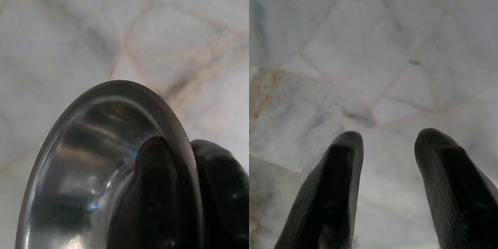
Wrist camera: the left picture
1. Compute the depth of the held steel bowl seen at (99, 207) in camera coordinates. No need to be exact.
16 centimetres
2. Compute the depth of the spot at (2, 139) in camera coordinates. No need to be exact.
68 centimetres
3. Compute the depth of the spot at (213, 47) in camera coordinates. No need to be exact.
66 centimetres
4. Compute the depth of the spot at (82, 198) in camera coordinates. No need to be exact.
16 centimetres
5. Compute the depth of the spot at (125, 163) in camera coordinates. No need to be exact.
15 centimetres
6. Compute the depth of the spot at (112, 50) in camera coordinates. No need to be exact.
69 centimetres
